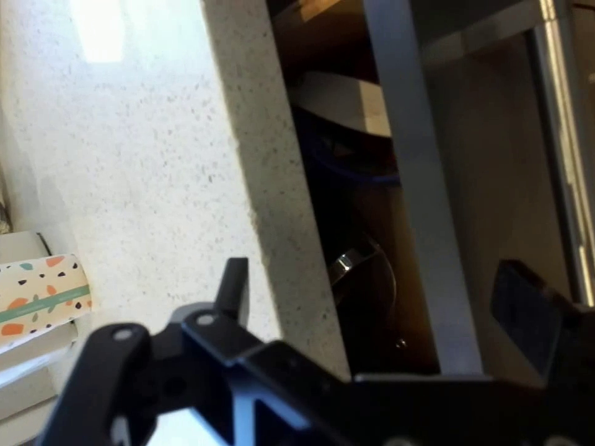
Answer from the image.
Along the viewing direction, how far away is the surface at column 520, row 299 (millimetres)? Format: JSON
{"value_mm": 144}
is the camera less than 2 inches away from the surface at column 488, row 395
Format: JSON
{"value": false}
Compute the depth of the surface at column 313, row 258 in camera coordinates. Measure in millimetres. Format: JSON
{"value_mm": 216}
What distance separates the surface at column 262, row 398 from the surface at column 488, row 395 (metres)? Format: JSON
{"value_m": 0.045}
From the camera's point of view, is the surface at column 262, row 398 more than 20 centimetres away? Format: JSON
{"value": false}
